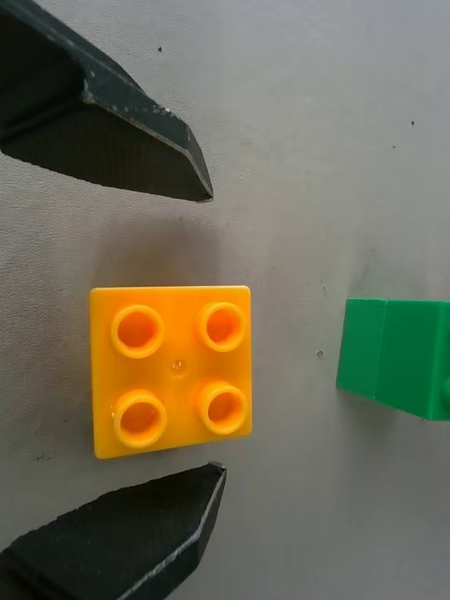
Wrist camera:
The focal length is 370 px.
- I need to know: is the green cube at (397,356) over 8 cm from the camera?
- yes
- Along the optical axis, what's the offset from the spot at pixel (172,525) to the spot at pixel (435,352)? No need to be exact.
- Taking the spot at pixel (172,525) as the reference, the spot at pixel (435,352) is farther away by 2 cm.
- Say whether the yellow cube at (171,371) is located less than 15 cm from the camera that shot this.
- yes
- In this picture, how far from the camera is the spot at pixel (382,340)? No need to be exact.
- From the viewpoint of this photo, the spot at pixel (382,340) is 11 cm away.
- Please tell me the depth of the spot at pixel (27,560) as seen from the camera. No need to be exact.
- The depth of the spot at pixel (27,560) is 6 cm.
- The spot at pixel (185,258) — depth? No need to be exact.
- The spot at pixel (185,258) is at a depth of 11 cm.
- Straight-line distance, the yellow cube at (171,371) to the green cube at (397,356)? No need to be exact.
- Going straight from the yellow cube at (171,371) to the green cube at (397,356) covers 7 cm.
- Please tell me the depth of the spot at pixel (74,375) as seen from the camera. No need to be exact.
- The spot at pixel (74,375) sits 10 cm from the camera.
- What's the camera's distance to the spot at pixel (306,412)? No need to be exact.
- The camera is separated from the spot at pixel (306,412) by 12 cm.
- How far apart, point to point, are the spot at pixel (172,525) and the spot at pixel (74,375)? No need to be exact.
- The spot at pixel (74,375) lies at a distance from the spot at pixel (172,525) of about 5 cm.
